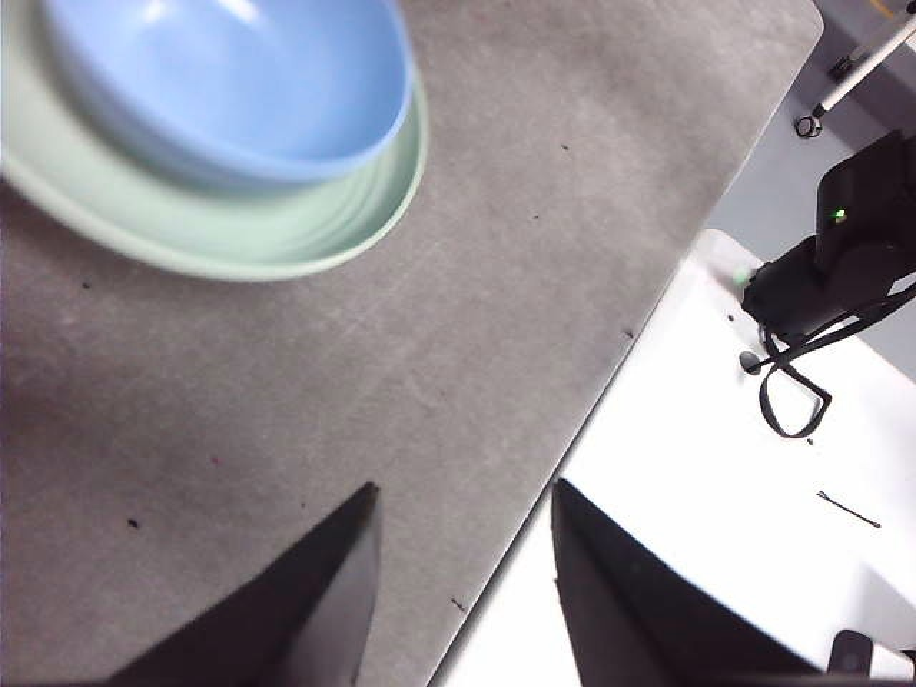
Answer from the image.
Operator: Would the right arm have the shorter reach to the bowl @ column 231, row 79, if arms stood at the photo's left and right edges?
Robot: no
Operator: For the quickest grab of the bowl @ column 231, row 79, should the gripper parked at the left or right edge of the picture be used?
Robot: left
